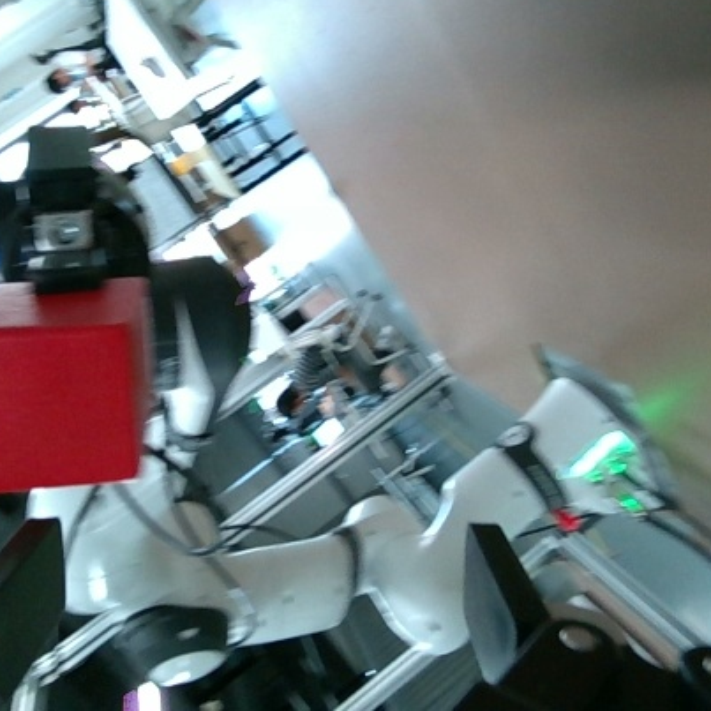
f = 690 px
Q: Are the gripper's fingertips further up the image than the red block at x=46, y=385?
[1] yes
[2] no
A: 2
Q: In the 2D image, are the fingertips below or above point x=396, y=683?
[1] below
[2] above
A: 2
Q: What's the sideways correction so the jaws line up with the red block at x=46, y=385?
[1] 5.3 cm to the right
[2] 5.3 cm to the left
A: 2
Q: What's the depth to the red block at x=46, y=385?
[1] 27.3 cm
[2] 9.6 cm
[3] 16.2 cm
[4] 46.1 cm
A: 3
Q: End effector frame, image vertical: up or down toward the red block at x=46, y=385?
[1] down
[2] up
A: 2
